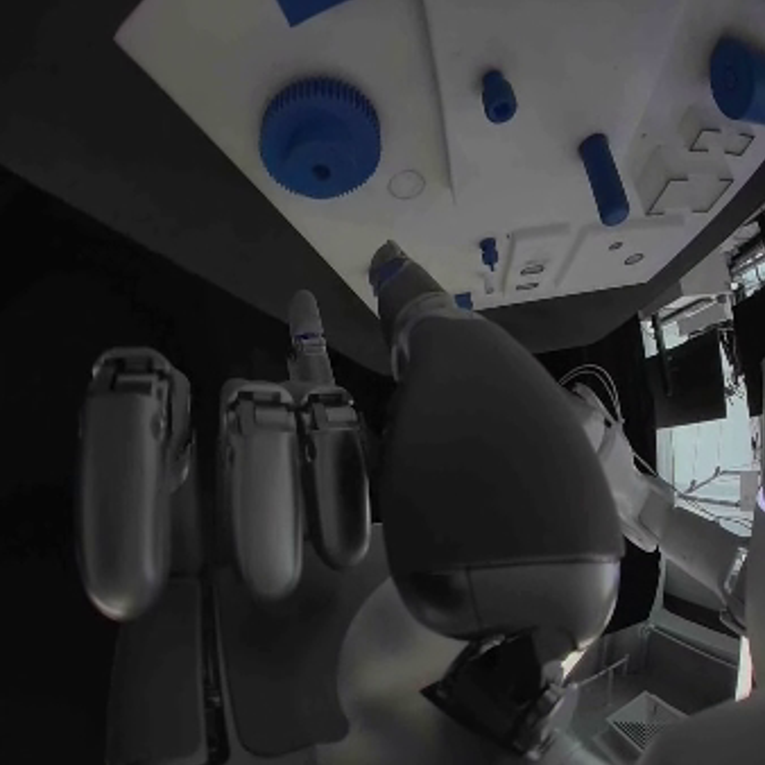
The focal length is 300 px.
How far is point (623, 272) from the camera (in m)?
0.274
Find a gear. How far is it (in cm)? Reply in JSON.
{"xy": [320, 139], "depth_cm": 11.7}
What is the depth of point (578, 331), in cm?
53.2
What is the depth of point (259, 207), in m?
0.188
